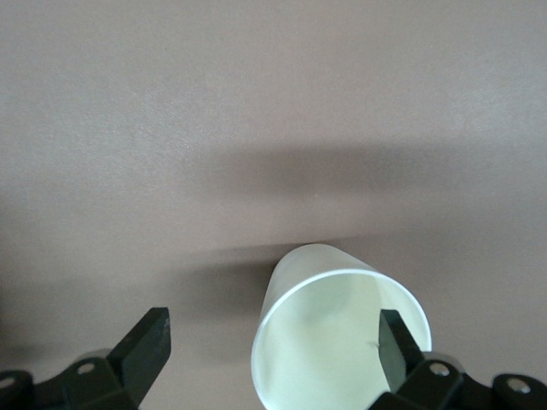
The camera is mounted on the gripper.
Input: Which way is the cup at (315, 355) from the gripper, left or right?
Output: Right.
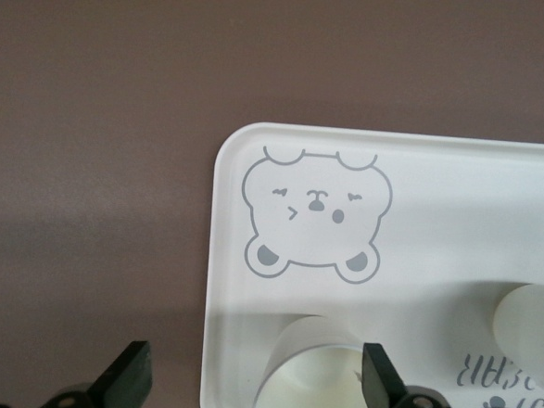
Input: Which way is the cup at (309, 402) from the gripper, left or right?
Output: Right.
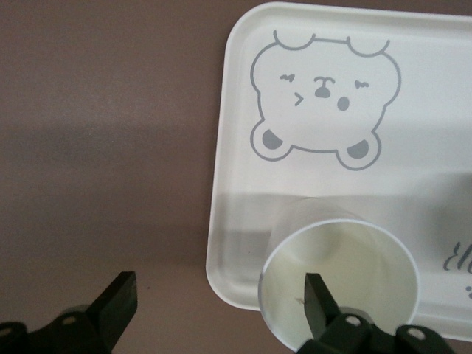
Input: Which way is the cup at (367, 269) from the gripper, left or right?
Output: Right.
